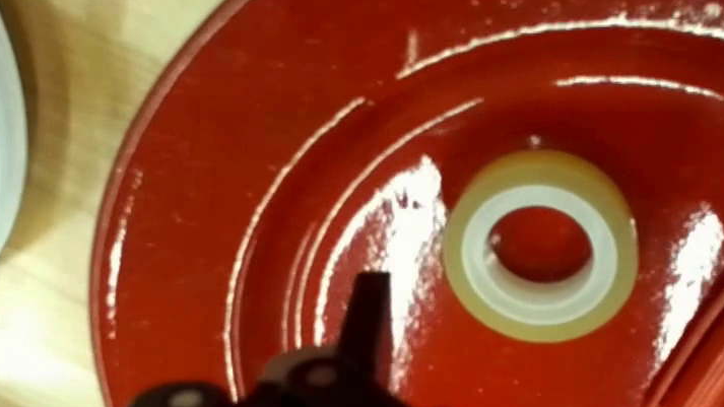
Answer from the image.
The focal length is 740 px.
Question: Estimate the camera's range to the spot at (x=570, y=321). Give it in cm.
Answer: ~17.5 cm

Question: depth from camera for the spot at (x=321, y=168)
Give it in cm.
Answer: ~18.3 cm

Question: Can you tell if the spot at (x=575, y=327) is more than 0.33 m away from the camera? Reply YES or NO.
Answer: NO

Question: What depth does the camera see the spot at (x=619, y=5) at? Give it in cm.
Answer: ~14.5 cm

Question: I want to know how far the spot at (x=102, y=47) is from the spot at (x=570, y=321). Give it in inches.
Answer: ~5.4 in

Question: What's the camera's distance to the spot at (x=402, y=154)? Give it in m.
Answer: ~0.181 m

